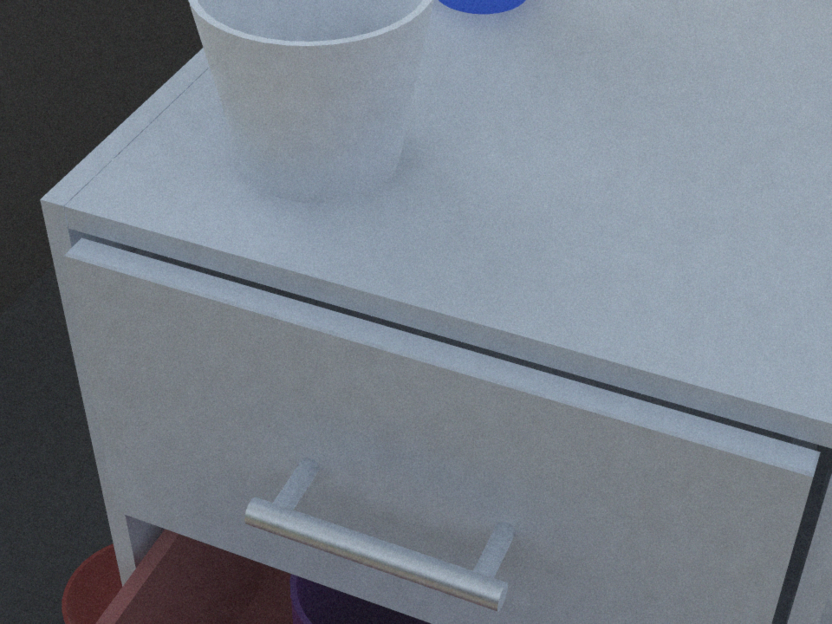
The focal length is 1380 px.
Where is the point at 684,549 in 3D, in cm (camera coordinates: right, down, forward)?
(9.4, 8.3, 48.7)

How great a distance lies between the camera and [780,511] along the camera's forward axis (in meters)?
0.457

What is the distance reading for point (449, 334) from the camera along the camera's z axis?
1.594 ft

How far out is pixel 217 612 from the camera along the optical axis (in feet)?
2.429

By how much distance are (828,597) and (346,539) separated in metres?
0.523

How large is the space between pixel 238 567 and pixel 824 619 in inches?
16.64

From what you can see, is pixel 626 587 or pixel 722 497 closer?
pixel 722 497

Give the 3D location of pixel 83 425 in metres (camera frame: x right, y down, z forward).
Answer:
(-0.272, 0.093, 1.132)

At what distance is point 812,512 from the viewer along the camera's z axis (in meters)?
0.626

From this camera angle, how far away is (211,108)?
579 mm

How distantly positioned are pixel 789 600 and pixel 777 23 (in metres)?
0.259

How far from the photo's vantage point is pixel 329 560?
578mm

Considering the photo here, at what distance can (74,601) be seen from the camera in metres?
0.962

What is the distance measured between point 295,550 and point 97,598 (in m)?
0.446

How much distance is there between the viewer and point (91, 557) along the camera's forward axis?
3.201 ft

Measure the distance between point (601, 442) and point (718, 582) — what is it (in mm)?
71

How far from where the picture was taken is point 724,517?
46.9 cm

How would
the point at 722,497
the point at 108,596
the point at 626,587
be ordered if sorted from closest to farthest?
the point at 722,497 → the point at 626,587 → the point at 108,596

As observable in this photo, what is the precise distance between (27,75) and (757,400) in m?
0.882

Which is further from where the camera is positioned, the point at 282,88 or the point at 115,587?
the point at 115,587

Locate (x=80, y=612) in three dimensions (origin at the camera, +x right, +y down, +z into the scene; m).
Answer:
(-0.234, 0.209, 0.964)

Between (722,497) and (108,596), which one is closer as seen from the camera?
(722,497)

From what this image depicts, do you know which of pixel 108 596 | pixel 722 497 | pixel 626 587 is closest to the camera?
pixel 722 497
